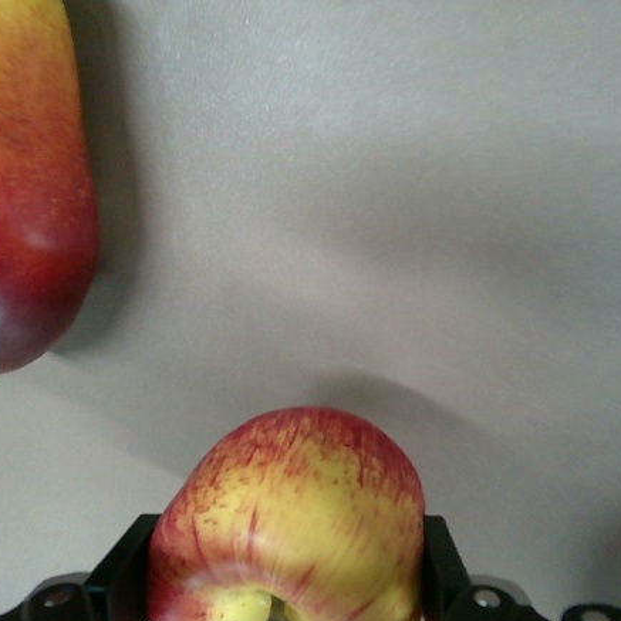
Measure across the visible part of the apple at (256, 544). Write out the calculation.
Actual size: about 6.6 cm
Edges: (151, 544), (422, 544)
Size in pixels = 422 - 151 = 271 px
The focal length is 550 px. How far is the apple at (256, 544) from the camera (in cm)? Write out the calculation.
Distance from the camera = focal length * actual size / size in pixels = 550 * 6.6 / 271 = 13.4 cm
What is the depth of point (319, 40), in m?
0.159
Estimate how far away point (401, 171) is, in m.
0.167
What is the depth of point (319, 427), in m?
0.149
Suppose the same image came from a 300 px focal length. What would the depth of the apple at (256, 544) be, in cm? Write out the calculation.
Distance from the camera = focal length * actual size / size in pixels = 300 * 6.6 / 271 = 7.3 cm
